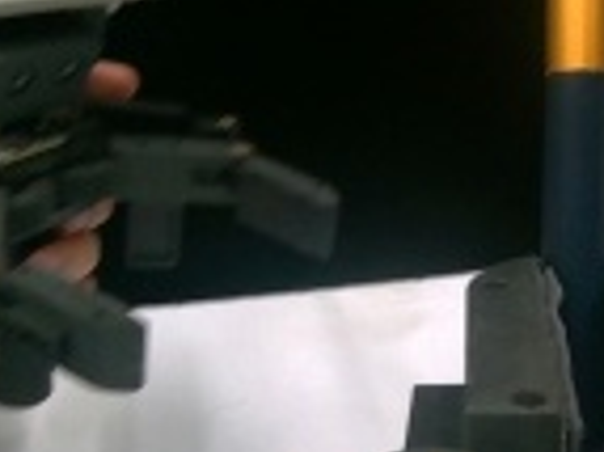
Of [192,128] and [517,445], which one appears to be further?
[192,128]

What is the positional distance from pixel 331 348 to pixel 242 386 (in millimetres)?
48

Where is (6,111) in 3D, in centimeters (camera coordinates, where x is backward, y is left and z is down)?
(-31.6, 8.9, -3.5)

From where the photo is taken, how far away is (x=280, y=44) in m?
0.943

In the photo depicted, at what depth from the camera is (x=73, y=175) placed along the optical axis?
323 millimetres

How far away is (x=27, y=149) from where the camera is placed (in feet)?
1.039

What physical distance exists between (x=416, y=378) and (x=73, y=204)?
17.6 cm

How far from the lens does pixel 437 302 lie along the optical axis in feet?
1.581

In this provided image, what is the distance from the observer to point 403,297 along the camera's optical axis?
19.27 inches

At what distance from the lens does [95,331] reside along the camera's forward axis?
0.249 m

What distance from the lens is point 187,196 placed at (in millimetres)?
338

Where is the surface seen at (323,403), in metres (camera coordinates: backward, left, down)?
(-0.413, -0.011, 0.079)

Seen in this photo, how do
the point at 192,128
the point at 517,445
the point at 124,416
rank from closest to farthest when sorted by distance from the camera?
the point at 517,445, the point at 192,128, the point at 124,416

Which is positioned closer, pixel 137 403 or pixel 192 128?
pixel 192 128

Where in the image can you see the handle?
(580, 27)

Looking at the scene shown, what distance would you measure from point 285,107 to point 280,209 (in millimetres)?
645

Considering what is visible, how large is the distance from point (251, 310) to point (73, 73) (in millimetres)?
186

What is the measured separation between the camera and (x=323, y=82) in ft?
3.177
